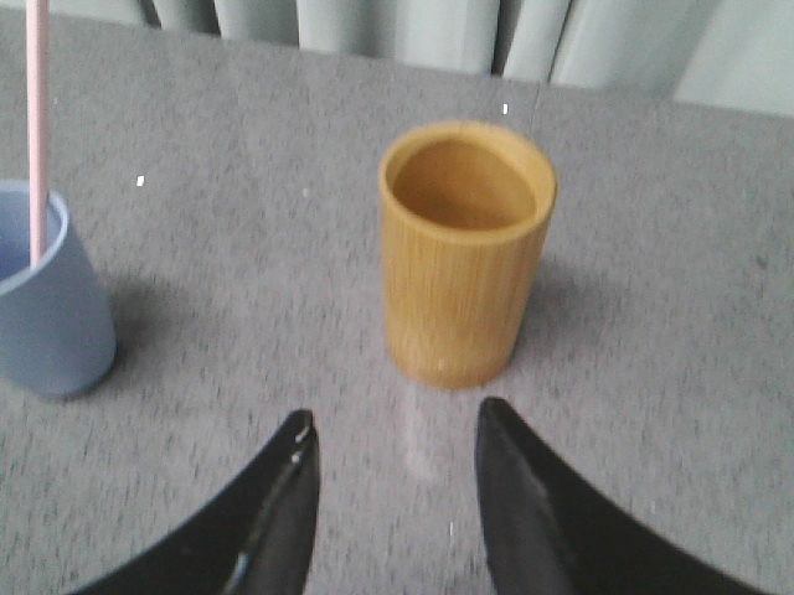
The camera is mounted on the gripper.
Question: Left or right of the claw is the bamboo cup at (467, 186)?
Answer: Right

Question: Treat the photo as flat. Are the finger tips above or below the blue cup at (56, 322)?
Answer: Below

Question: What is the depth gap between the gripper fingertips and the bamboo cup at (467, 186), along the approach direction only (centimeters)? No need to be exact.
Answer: Roughly 21 centimeters

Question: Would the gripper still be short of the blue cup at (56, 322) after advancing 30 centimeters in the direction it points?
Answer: No

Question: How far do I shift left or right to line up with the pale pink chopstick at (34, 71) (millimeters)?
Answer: Left 149 millimeters

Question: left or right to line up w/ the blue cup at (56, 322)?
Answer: Left

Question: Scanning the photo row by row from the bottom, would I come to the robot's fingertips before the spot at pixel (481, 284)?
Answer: Yes

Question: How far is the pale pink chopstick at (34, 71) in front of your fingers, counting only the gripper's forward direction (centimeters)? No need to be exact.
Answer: Roughly 16 centimeters

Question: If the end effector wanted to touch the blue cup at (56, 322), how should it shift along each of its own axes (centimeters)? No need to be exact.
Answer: Left 16 centimeters, then down 5 centimeters, then forward 16 centimeters

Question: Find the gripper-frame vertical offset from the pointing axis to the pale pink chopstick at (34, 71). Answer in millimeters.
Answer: Up 64 millimeters

